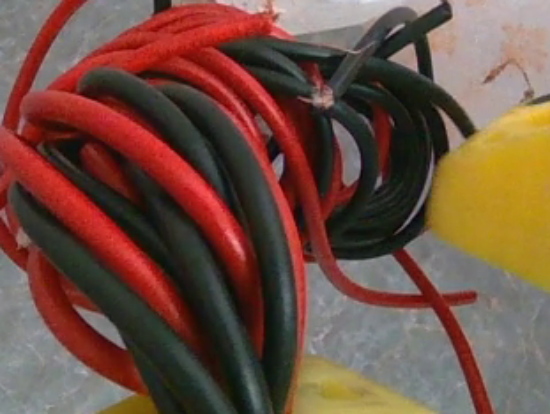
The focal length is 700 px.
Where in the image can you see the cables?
(172,197)

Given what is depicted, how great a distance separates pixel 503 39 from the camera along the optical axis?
699 millimetres

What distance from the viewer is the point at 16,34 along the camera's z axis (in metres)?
0.442

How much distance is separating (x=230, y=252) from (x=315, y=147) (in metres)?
0.052

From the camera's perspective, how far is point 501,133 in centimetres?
13.6

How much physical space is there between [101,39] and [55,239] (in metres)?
0.449

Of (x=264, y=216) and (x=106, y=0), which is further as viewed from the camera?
(x=106, y=0)

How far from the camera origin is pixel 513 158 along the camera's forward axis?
131 millimetres

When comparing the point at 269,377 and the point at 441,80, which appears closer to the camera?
the point at 269,377

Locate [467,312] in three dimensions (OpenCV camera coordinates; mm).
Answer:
(156, 84, 578)

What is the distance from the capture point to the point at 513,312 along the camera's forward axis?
24.37 inches

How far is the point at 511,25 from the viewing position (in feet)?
2.263

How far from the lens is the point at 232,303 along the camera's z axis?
6.5 centimetres

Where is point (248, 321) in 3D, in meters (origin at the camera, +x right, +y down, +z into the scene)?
(-0.003, 0.011, 0.066)

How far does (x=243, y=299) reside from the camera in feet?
0.217

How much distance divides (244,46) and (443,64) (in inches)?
26.88

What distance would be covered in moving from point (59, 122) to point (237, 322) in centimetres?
2.9

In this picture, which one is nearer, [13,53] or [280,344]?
[280,344]
